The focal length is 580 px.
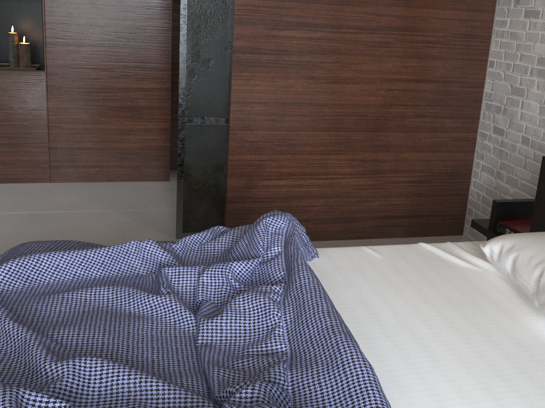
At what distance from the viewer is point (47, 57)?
3.93 metres

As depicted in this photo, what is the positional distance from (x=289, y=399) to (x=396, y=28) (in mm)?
2454

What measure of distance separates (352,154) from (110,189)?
5.98 ft

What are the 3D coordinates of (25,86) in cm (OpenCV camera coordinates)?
(-169, -81, 396)

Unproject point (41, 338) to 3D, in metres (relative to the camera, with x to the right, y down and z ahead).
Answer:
(-0.52, 0.30, 1.34)

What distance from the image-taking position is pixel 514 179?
316 centimetres

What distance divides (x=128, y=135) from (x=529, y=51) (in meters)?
2.72

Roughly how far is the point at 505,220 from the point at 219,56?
1709 millimetres

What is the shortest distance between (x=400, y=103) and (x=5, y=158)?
2.73 meters

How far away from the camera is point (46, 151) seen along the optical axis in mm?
4135

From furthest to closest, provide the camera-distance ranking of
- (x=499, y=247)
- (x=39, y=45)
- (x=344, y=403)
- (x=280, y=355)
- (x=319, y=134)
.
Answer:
(x=39, y=45) → (x=319, y=134) → (x=499, y=247) → (x=280, y=355) → (x=344, y=403)

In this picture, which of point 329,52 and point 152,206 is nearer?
point 329,52

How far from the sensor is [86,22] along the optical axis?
154 inches

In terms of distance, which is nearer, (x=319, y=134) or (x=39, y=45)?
(x=319, y=134)

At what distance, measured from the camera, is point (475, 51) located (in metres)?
3.29

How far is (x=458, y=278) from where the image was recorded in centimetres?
207

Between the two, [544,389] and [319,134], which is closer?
[544,389]

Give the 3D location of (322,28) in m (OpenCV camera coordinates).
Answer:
(0.27, -0.94, 3.05)

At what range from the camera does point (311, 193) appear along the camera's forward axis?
335cm

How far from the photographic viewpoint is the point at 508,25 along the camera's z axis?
3131 millimetres

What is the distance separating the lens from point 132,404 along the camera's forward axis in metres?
1.21

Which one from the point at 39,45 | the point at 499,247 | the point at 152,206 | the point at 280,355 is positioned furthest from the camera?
the point at 39,45

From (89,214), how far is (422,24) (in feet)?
7.56
